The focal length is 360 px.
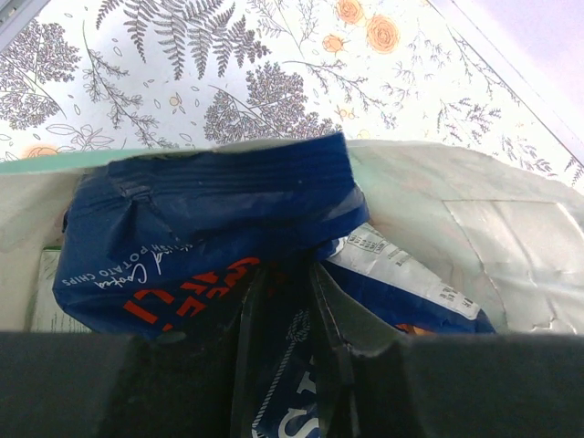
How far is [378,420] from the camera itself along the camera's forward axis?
0.146 ft

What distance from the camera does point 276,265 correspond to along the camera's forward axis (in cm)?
14.0

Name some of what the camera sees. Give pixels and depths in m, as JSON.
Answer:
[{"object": "crumpled blue crisp bag", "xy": [210, 201], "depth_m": 0.126}]

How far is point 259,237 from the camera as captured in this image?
131 millimetres

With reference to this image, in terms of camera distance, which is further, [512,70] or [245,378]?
[512,70]

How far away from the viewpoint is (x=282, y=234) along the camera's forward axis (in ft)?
0.43

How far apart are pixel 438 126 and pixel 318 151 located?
0.988 feet

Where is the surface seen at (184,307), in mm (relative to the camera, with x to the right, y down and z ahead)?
(-43, 33, 139)

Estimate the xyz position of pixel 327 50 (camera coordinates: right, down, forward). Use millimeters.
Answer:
(32, -167, 340)

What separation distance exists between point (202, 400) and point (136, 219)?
0.294 ft

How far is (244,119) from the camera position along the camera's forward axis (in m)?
0.32

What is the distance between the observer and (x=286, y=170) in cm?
12.4

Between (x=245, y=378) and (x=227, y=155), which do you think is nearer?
(x=245, y=378)

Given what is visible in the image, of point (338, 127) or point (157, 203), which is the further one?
point (338, 127)

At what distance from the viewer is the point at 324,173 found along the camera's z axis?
0.410 ft

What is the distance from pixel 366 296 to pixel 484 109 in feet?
1.12

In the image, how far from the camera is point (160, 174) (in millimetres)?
129

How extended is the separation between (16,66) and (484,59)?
1.472 ft
